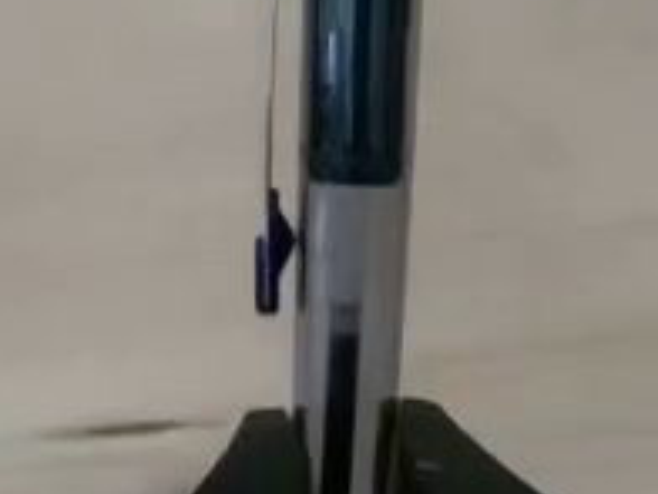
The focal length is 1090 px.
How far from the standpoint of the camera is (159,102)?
206mm

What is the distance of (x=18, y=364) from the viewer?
0.214 meters

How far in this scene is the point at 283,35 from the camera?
7.99 inches

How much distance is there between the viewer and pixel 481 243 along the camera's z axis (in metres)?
0.204

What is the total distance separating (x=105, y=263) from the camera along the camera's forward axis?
210mm

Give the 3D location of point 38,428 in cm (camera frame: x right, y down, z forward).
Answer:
(-5.9, 3.7, 21.5)

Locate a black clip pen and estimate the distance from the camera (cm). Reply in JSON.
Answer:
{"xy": [344, 156], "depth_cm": 9.7}

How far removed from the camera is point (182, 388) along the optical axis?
0.693 ft

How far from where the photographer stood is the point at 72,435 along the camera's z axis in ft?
0.703

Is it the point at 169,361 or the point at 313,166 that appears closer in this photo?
the point at 313,166

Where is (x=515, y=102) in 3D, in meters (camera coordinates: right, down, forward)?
(0.033, -0.026, 0.201)

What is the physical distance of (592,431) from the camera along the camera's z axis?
206 mm

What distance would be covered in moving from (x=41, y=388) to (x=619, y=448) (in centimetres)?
11.1

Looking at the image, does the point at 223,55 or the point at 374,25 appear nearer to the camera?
the point at 374,25

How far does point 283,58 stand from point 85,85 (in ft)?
0.127

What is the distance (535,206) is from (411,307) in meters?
0.029

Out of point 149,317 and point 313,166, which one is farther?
point 149,317

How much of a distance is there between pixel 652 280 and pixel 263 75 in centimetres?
8.0
